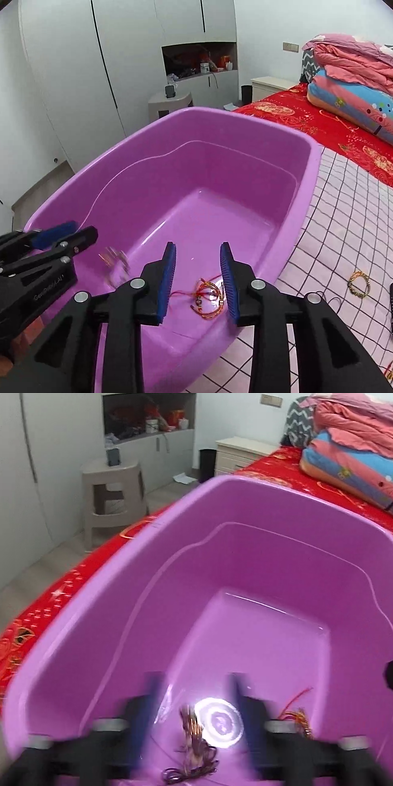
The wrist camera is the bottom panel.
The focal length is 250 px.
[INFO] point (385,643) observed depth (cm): 19.1
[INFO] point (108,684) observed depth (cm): 17.0
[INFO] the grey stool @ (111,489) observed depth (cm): 134.9
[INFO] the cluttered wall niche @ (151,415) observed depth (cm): 170.6
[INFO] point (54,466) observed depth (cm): 107.5
